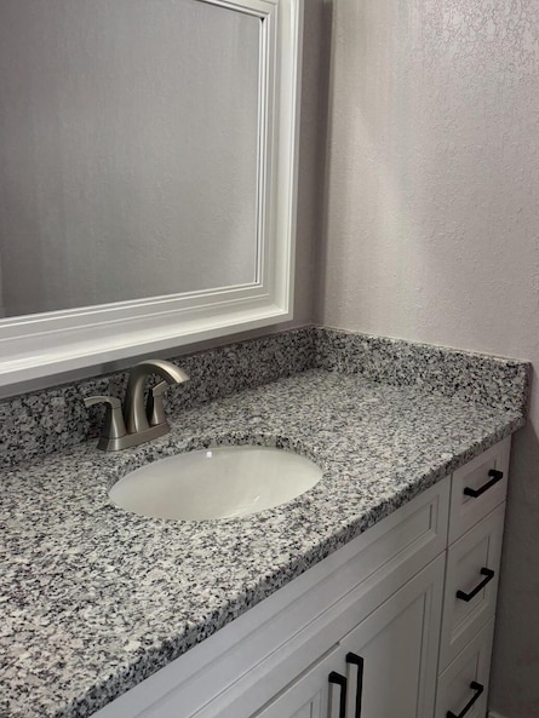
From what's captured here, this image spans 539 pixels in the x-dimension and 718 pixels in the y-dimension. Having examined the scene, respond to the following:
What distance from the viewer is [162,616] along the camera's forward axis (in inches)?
32.7

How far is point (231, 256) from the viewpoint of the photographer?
1628mm

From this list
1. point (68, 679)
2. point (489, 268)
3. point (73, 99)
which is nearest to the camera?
point (68, 679)

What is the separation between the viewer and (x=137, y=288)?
4.68ft

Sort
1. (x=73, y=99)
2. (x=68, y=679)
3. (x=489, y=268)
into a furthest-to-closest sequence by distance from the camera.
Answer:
(x=489, y=268) > (x=73, y=99) > (x=68, y=679)

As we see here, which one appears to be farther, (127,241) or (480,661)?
(480,661)

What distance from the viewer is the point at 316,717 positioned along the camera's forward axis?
43.1 inches

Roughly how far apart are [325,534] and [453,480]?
0.45 m

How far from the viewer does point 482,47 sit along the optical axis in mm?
1504

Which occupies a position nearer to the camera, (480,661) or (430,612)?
(430,612)

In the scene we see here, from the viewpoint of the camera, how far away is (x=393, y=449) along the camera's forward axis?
4.44 feet

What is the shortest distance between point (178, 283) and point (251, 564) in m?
0.72

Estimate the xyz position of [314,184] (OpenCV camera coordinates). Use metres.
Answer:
(0.11, -0.43, 1.81)

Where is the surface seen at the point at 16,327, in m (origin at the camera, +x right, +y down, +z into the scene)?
(-0.42, -0.05, 1.21)

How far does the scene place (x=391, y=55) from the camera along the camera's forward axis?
1.63 meters

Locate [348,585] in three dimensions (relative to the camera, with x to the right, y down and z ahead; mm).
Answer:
(119, 342, 1137)

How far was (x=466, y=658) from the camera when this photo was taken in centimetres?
160

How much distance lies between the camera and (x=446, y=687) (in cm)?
152

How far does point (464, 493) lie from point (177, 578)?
723 millimetres

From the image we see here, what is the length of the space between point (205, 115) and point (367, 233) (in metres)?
0.48

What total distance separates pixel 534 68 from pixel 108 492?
114 cm

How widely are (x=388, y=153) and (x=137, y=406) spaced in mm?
822

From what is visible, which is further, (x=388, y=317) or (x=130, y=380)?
(x=388, y=317)
